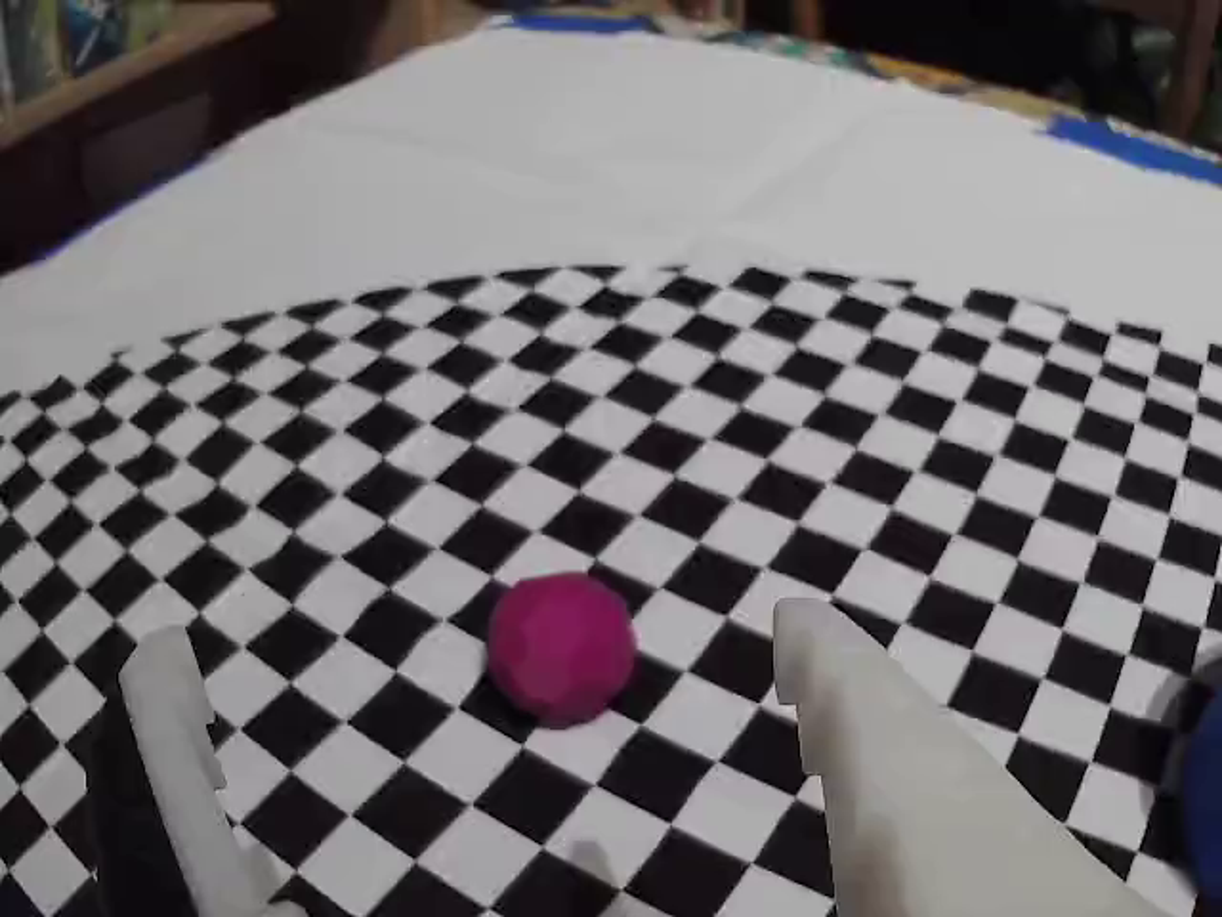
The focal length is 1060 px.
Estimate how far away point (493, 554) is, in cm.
28.3
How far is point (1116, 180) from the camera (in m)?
0.484
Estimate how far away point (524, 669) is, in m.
0.220
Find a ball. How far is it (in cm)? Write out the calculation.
Pixel: (562, 648)
Endpoints: (500, 595), (618, 693)
Apparent size = √((618 - 500)² + (693 - 595)²) = 153 px
Real size ≈ 3.4 cm
Distance from the camera = focal length × real size / apparent size = 1060 × 3.4 / 153 = 23.6 cm
